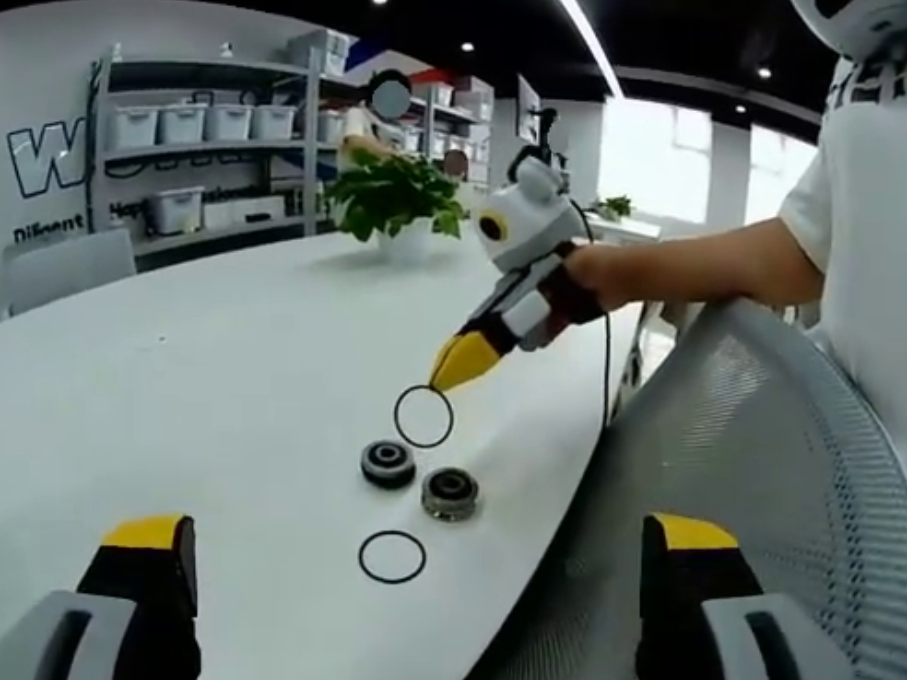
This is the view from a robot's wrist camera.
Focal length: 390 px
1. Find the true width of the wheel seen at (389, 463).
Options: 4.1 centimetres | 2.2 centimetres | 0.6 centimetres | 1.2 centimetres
4.1 centimetres
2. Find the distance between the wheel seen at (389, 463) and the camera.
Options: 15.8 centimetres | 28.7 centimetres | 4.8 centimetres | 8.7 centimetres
28.7 centimetres
